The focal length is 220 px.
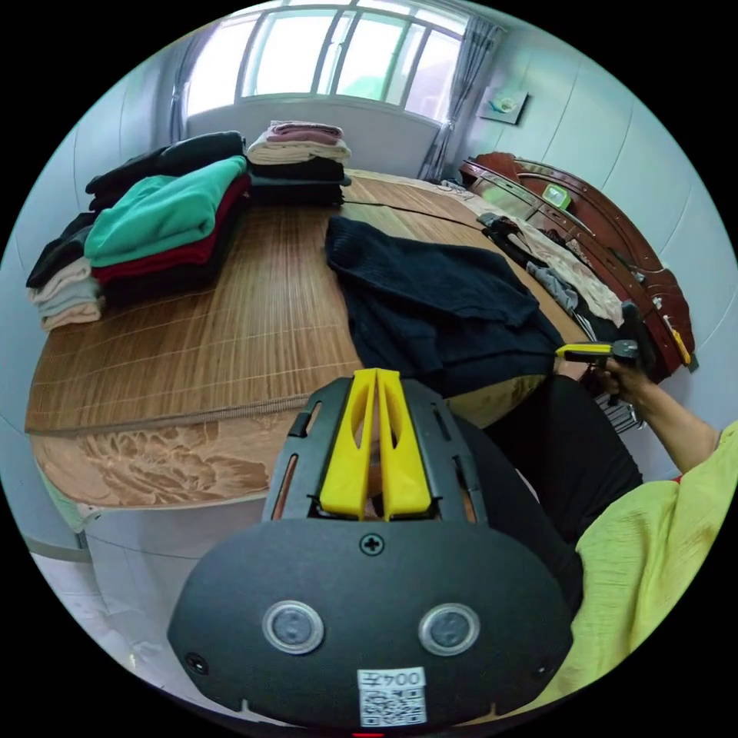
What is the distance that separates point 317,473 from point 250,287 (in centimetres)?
44.0

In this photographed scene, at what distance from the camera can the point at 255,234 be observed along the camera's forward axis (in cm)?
49.6

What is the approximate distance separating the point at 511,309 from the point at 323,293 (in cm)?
49.2

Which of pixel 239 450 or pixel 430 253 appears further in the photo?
pixel 430 253

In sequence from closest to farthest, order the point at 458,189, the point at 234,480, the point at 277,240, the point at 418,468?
the point at 418,468 → the point at 234,480 → the point at 277,240 → the point at 458,189

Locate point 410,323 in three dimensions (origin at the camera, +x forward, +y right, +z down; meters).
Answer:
(0.365, 0.068, -0.092)

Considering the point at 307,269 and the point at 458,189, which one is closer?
the point at 307,269

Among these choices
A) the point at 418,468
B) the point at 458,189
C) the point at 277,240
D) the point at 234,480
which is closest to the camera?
the point at 418,468

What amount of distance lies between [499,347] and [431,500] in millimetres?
437

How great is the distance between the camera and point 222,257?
1.276 feet

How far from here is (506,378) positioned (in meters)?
0.378

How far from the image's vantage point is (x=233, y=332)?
1.038 ft

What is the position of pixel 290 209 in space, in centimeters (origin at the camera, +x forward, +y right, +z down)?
(62.6, -29.7, -61.5)

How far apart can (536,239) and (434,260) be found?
2.735 feet

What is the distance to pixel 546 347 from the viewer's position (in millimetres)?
461

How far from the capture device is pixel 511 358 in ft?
1.324

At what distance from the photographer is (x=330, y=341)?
0.344 metres

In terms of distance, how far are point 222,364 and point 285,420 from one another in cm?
13.8

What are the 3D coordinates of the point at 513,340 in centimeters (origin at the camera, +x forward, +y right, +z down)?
(43.1, 32.3, -8.2)

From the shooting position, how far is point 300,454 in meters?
0.075

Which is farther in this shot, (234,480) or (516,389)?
(516,389)

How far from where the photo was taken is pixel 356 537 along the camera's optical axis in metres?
0.048

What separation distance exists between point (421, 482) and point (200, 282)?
528mm
